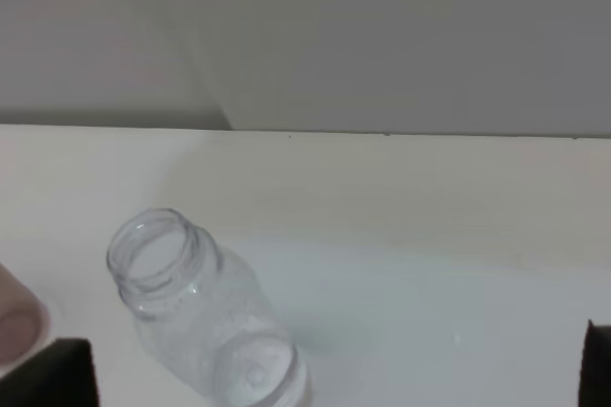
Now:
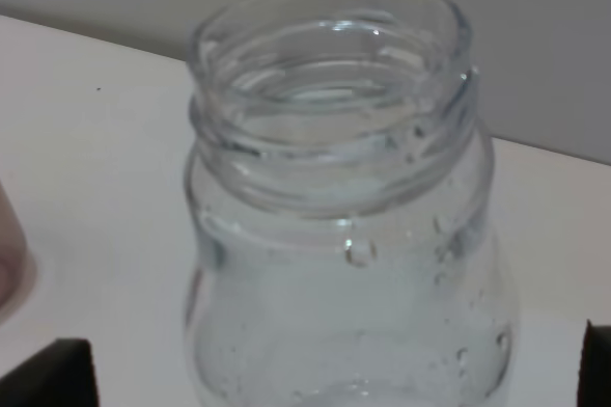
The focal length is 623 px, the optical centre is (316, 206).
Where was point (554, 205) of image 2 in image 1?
[317, 170]
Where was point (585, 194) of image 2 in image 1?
[333, 157]
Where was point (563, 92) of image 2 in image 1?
[303, 100]
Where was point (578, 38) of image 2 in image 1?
[296, 72]
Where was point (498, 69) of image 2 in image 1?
[262, 95]
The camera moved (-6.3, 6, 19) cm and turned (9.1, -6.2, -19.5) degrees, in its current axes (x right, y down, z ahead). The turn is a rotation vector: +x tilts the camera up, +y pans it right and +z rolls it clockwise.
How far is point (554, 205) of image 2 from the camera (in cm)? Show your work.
Same point in image 1: (317, 170)
Lens distortion: small
Corrected for the turn = (317, 170) rotated by (-9.1, 6.2, 19.5) degrees = (379, 281)
Disparity in x = 379 − 554 = -175 px
Pixels from centre = 379 − 316 = 63 px
Depth = (focal length × move right − pixels from centre × move ahead) / disparity = (623 × (-6.3) − 63 × 19) / (-175) = (-3924.9 − 1197) / (-175) = -5121.9 / (-175) = 29.3 cm
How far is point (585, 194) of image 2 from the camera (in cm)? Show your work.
Same point in image 1: (333, 157)
Lens distortion: small
Corrected for the turn = (333, 157) rotated by (-9.1, 6.2, 19.5) degrees = (399, 274)
Disparity in x = 399 − 585 = -186 px
Pixels from centre = 399 − 316 = 83 px
Depth = (focal length × move right − pixels from centre × move ahead) / disparity = (623 × (-6.3) − 83 × 19) / (-186) = (-3924.9 − 1577) / (-186) = -5501.9 / (-186) = 29.6 cm
